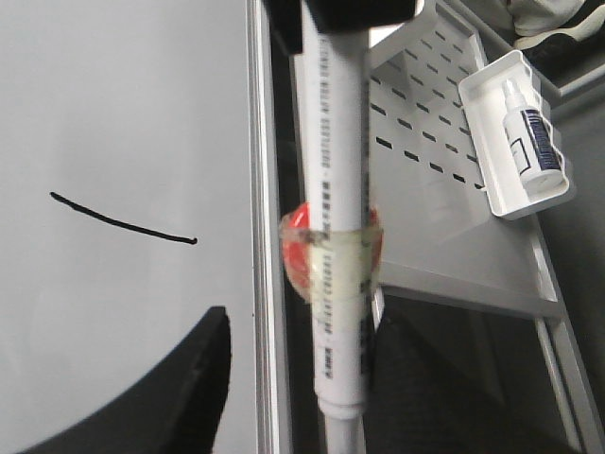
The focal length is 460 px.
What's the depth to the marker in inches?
3.8
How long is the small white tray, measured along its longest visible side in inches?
7.6
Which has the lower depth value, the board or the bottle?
board
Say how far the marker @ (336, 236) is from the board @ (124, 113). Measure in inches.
7.7
